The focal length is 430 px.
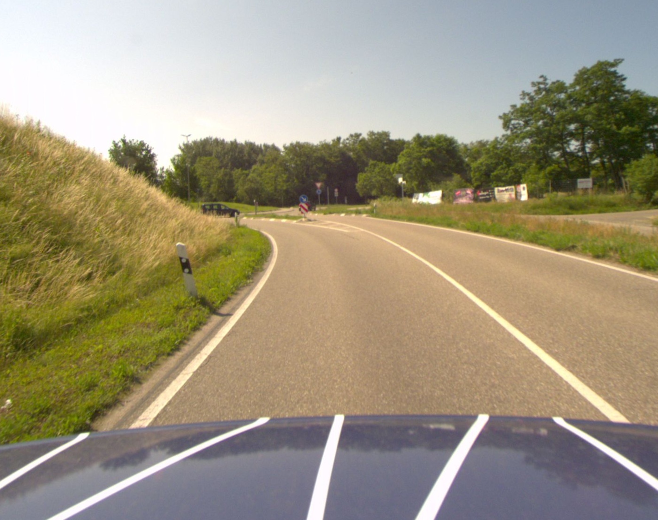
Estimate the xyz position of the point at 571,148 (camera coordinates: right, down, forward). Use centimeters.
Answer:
(4449, -2037, 7449)

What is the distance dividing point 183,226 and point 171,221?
164 centimetres

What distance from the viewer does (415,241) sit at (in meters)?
14.8

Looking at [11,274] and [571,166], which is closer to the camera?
[11,274]

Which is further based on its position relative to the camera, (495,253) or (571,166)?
(571,166)

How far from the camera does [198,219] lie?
2025 cm

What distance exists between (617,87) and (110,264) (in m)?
70.8

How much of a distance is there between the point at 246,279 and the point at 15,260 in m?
3.98

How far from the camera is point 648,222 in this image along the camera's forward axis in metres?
20.3

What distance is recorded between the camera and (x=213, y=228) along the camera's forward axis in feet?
67.0

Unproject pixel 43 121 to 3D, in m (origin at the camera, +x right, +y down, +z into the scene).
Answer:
(-11.11, -5.43, 16.41)

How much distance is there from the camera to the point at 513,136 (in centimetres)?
6366

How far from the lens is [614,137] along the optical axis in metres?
67.7

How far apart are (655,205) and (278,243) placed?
25361 mm

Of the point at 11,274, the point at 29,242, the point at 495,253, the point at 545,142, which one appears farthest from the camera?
the point at 545,142

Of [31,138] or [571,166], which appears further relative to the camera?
[571,166]

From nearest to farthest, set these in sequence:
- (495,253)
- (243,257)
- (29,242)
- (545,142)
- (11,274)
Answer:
(11,274)
(29,242)
(495,253)
(243,257)
(545,142)

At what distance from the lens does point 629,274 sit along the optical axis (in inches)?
301

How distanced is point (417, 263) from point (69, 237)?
782 cm

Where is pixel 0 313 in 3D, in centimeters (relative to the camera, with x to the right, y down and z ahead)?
(-421, 65, 576)

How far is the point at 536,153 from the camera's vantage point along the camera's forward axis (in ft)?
207

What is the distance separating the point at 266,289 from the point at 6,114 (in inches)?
473

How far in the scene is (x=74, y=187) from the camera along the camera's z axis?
12.5 m
